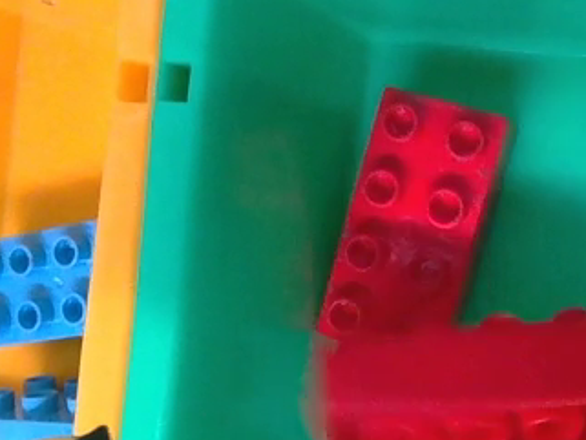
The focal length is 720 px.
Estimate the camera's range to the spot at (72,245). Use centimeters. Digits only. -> 21.5
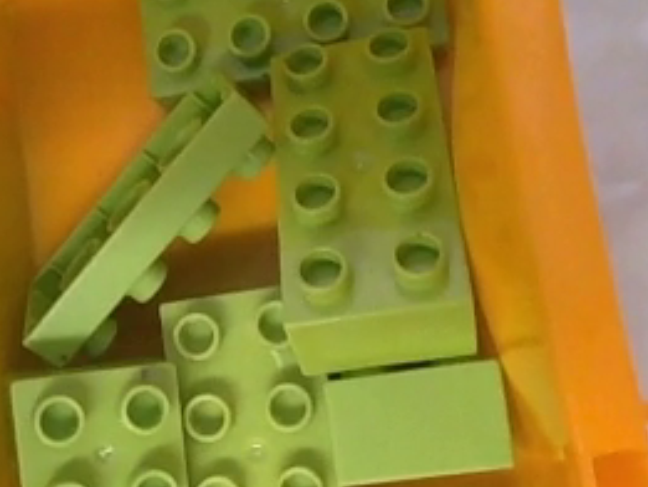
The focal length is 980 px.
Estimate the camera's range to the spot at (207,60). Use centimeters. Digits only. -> 20.9
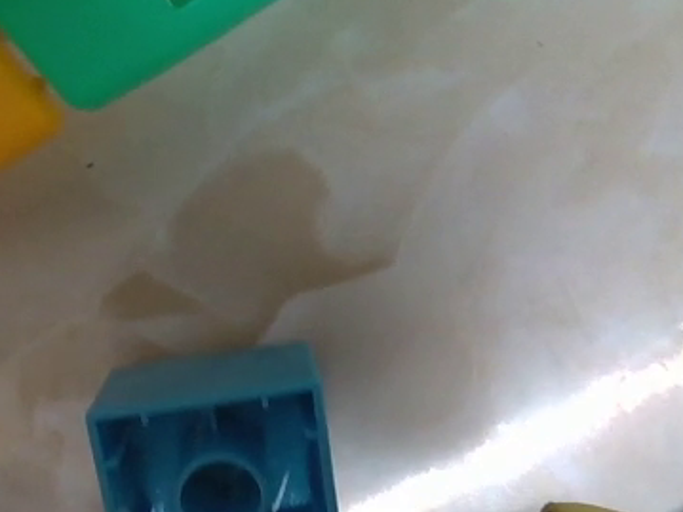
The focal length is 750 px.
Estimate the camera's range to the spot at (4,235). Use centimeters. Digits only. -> 11.3
